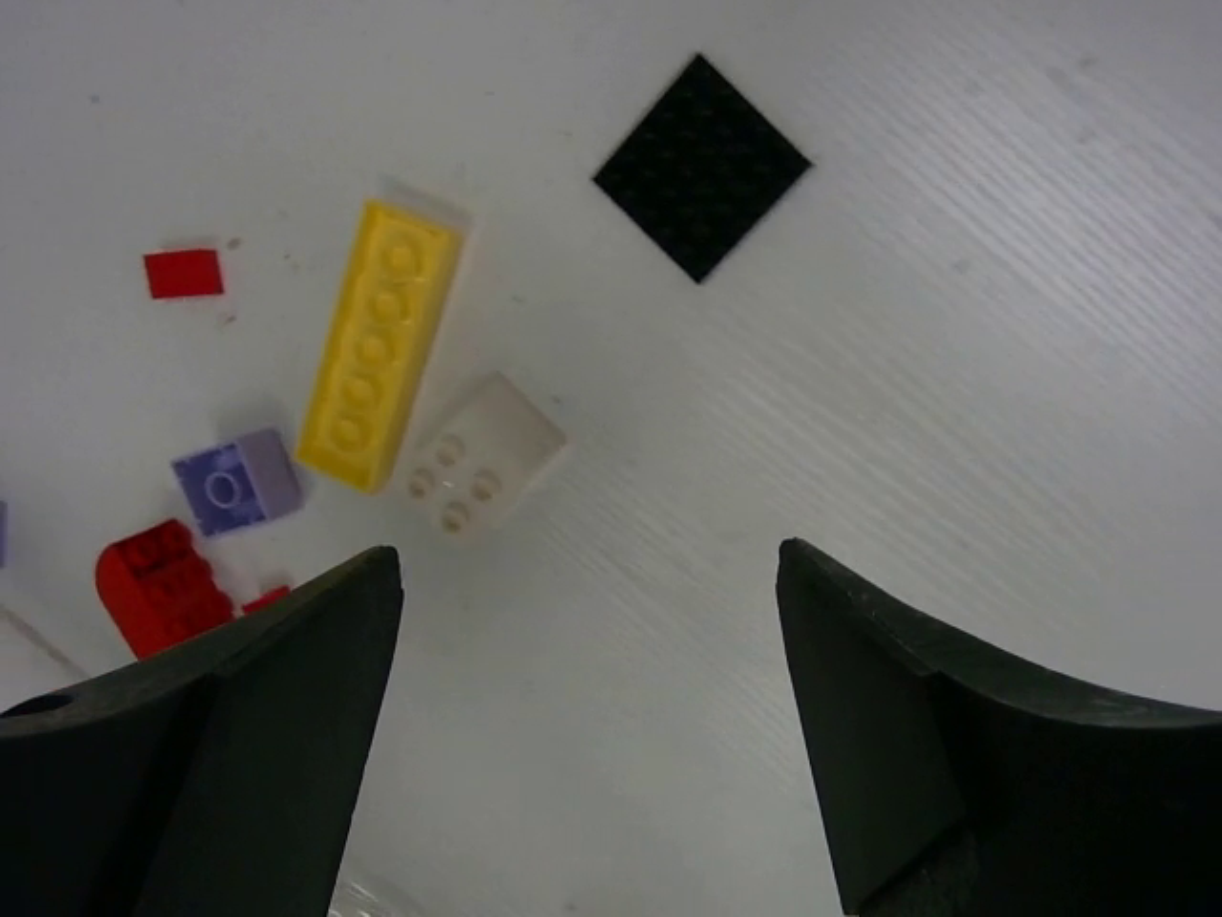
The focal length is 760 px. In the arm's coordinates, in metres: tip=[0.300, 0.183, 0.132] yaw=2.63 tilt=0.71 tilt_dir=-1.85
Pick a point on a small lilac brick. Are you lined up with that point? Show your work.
Small lilac brick: pixel (237, 482)
Where the gripper would land, going straight down: (663, 460)
Error right in the image: about -0.149 m
Error up in the image: about -0.008 m
Image right, in the arm's axes = (cos(yaw), sin(yaw)) = (cos(2.63), sin(2.63)) = (-0.872, 0.490)
Image up, in the arm's axes = (-sin(yaw), cos(yaw)) = (-0.490, -0.872)
Move = error right * image right + error up * image up = -0.149 * (-0.872, 0.490) + (-0.008) * (-0.490, -0.872) = (0.134, -0.066) m
New position = tip + move = (0.300, 0.183) + (0.134, -0.066) = (0.434, 0.117) m
Distance to move = sqrt(0.134^2 + (-0.066)^2) = 0.149 m
Lined up (within 0.02 m)? 0.149 >= 0.02, so no
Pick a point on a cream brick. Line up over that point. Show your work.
Cream brick: pixel (482, 455)
Where the gripper would land, going straight down: (663, 460)
Error right in the image: about -0.057 m
Error up in the image: about 0.004 m
Image right, in the arm's axes = (cos(yaw), sin(yaw)) = (cos(2.63), sin(2.63)) = (-0.872, 0.490)
Image up, in the arm's axes = (-sin(yaw), cos(yaw)) = (-0.490, -0.872)
Move = error right * image right + error up * image up = -0.057 * (-0.872, 0.490) + 0.004 * (-0.490, -0.872) = (0.048, -0.031) m
New position = tip + move = (0.300, 0.183) + (0.048, -0.031) = (0.348, 0.152) m
Distance to move = sqrt(0.048^2 + (-0.031)^2) = 0.057 m
Lined up already (within 0.02 m)? 0.057 >= 0.02, so no
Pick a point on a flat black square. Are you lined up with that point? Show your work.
Flat black square: pixel (701, 167)
Where the gripper would land, going straight down: (663, 460)
Error right in the image: about 0.013 m
Error up in the image: about 0.091 m
Image right, in the arm's axes = (cos(yaw), sin(yaw)) = (cos(2.63), sin(2.63)) = (-0.872, 0.490)
Image up, in the arm's axes = (-sin(yaw), cos(yaw)) = (-0.490, -0.872)
Move = error right * image right + error up * image up = 0.013 * (-0.872, 0.490) + 0.091 * (-0.490, -0.872) = (-0.056, -0.073) m
New position = tip + move = (0.300, 0.183) + (-0.056, -0.073) = (0.244, 0.110) m
Distance to move = sqrt((-0.056)^2 + (-0.073)^2) = 0.092 m
Lined up (within 0.02 m)? 0.092 >= 0.02, so no
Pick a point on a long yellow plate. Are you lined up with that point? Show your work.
Long yellow plate: pixel (382, 341)
Where the gripper would land, going straight down: (663, 460)
Error right in the image: about -0.093 m
Error up in the image: about 0.041 m
Image right, in the arm's axes = (cos(yaw), sin(yaw)) = (cos(2.63), sin(2.63)) = (-0.872, 0.490)
Image up, in the arm's axes = (-sin(yaw), cos(yaw)) = (-0.490, -0.872)
Move = error right * image right + error up * image up = -0.093 * (-0.872, 0.490) + 0.041 * (-0.490, -0.872) = (0.061, -0.081) m
New position = tip + move = (0.300, 0.183) + (0.061, -0.081) = (0.361, 0.102) m
Distance to move = sqrt(0.061^2 + (-0.081)^2) = 0.101 m
Lined up (within 0.02 m)? 0.101 >= 0.02, so no
